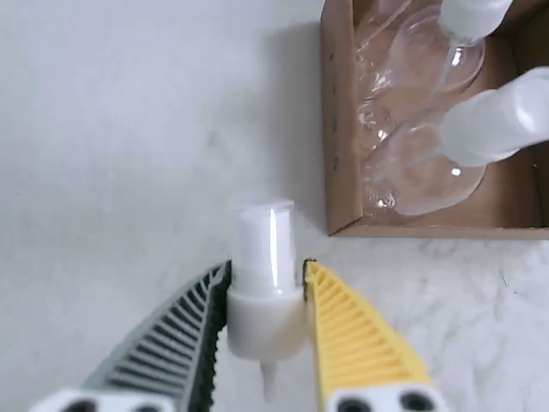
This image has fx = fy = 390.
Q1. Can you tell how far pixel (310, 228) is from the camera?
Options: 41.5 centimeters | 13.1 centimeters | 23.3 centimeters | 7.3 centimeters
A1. 23.3 centimeters

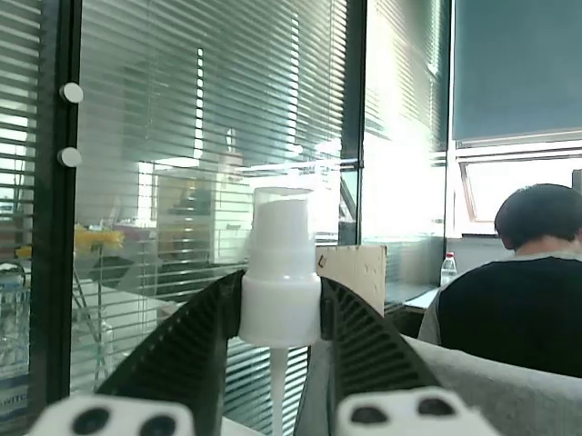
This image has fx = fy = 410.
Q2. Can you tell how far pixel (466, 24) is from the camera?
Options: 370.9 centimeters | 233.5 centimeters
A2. 233.5 centimeters

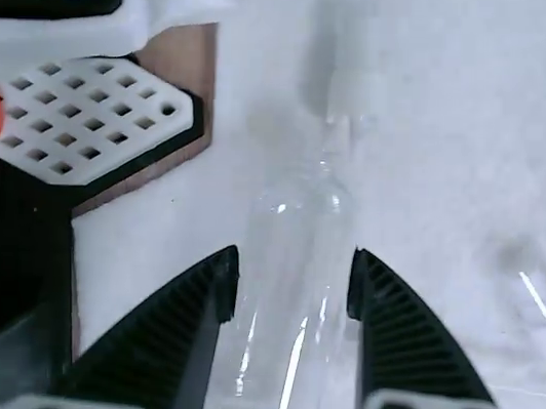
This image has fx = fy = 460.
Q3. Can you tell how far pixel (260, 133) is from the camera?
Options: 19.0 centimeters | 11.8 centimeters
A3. 19.0 centimeters

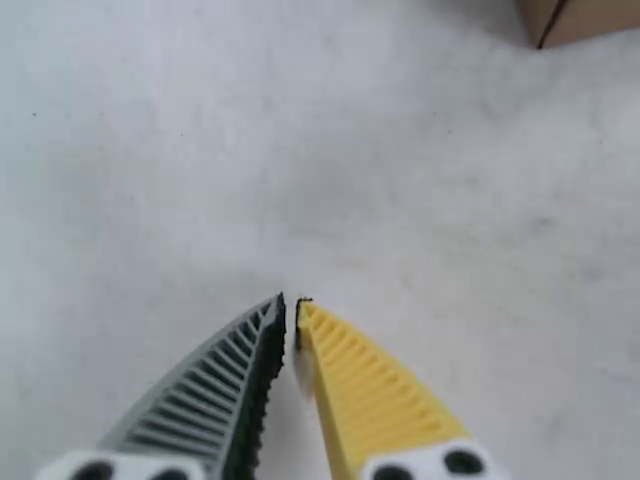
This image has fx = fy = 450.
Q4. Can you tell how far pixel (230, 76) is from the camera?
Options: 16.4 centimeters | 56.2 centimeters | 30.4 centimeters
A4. 16.4 centimeters

